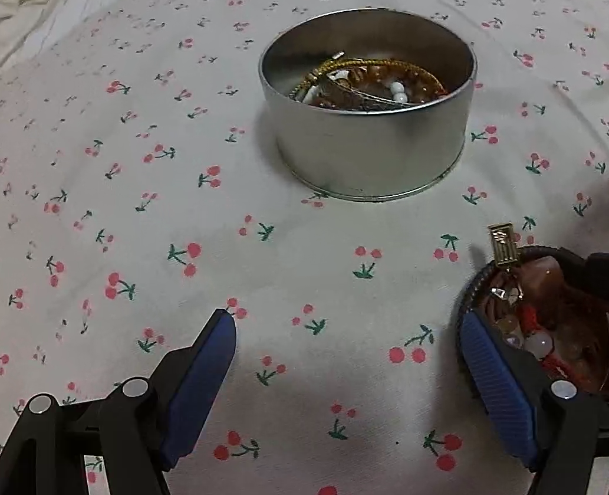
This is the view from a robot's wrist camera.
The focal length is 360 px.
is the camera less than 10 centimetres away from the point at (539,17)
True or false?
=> false
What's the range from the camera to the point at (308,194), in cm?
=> 16 centimetres
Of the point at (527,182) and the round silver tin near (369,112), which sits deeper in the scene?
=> the point at (527,182)
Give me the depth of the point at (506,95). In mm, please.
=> 165 millimetres
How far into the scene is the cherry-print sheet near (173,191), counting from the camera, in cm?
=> 17 centimetres
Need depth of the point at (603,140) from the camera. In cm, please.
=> 14 centimetres
